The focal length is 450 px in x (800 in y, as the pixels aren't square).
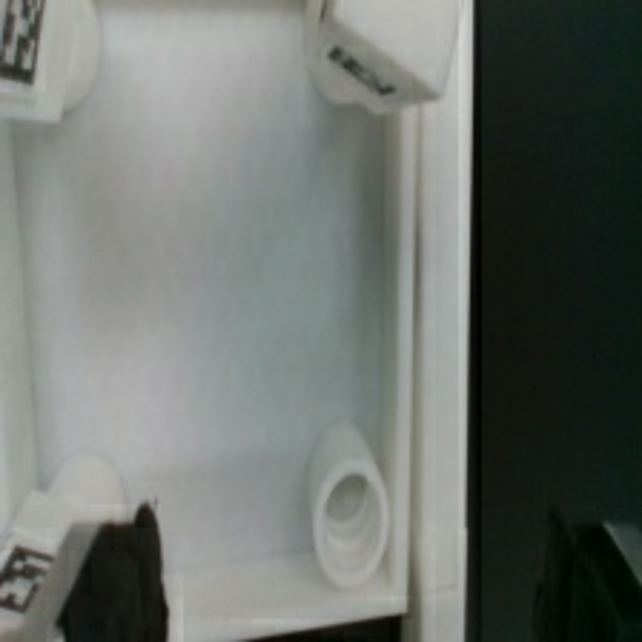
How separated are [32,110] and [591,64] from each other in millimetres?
231

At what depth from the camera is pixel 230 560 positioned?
0.214 meters

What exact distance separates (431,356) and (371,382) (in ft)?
0.112

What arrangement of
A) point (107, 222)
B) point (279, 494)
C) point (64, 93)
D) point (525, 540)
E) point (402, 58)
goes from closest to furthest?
point (402, 58)
point (64, 93)
point (107, 222)
point (279, 494)
point (525, 540)

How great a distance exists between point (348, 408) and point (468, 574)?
83 millimetres

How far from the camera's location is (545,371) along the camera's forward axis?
227 millimetres

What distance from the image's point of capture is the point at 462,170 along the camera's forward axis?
0.183m

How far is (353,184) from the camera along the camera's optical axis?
203mm

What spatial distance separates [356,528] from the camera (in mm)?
206

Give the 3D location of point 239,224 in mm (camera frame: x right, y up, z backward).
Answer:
(-38, 22, -198)

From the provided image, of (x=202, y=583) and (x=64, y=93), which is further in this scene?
(x=202, y=583)

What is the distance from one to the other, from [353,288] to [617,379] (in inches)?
5.55

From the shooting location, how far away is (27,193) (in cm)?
18.5

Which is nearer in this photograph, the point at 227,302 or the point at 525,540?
the point at 227,302

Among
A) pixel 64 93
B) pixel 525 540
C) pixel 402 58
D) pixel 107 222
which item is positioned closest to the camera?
pixel 402 58

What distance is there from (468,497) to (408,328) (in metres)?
0.074

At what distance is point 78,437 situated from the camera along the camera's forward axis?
19.9 cm

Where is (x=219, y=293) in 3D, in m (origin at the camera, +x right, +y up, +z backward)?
(-0.047, 0.006, -0.200)

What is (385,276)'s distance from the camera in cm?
20.9

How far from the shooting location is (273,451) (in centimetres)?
21.1

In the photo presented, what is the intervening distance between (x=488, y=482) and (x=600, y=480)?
0.203ft

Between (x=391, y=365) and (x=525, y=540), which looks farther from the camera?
(x=525, y=540)

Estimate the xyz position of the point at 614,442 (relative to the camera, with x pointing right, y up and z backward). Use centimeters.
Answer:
(15.1, -3.7, -23.6)
